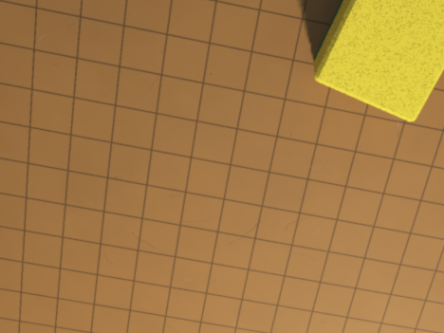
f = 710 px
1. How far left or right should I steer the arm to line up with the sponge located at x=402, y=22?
2 in right
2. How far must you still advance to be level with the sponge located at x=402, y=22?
11 in
